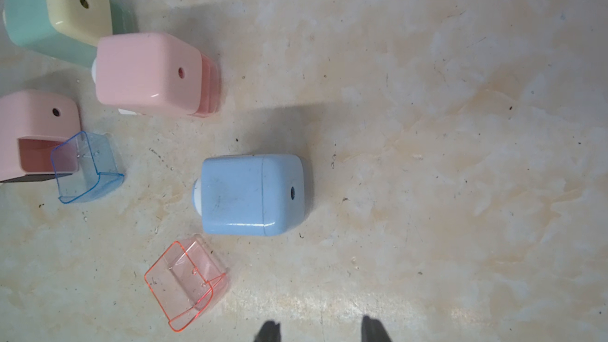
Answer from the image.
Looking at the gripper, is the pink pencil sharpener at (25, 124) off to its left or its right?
left
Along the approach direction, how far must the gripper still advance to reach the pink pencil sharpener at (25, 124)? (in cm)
20.3
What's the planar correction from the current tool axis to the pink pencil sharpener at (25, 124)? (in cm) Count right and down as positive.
-27.9, 2.0
